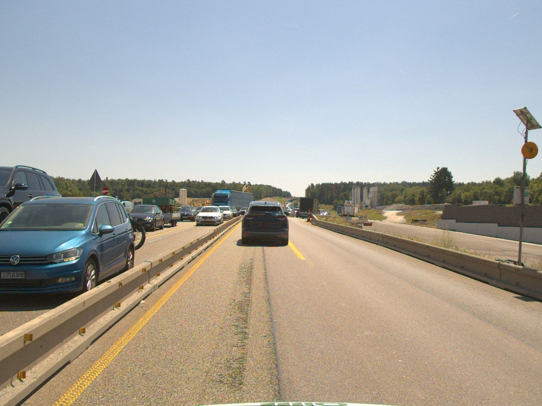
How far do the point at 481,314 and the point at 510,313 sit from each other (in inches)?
21.0

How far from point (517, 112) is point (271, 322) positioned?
8.12 metres

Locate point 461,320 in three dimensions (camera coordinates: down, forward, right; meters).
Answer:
(1.54, 7.49, 2.61)

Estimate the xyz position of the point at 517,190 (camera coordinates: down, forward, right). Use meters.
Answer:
(-0.26, 11.91, 5.39)

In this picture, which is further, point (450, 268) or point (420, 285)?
point (450, 268)

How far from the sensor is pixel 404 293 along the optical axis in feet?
32.1

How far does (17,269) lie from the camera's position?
859 cm

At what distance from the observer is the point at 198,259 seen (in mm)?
15188

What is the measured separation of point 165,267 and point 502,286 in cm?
700

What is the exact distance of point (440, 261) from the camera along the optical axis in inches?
612

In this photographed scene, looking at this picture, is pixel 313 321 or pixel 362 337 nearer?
pixel 362 337

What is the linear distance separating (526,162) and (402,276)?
356 cm

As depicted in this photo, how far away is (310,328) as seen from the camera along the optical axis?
6.75 m

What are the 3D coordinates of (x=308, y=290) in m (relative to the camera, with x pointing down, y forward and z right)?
(1.50, 9.81, 0.67)

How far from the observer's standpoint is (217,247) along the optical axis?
19240mm

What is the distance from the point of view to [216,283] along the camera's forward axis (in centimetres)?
1065

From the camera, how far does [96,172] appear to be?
3880 centimetres

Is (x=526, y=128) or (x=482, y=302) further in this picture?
(x=526, y=128)

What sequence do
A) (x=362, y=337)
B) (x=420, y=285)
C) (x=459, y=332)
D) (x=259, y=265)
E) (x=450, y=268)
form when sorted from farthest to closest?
(x=450, y=268)
(x=259, y=265)
(x=420, y=285)
(x=459, y=332)
(x=362, y=337)

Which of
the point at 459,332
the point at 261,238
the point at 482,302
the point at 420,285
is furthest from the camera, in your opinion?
the point at 261,238

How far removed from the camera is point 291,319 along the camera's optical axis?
7224 mm

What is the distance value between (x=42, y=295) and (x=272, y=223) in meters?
11.5

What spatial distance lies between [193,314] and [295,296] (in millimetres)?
2219
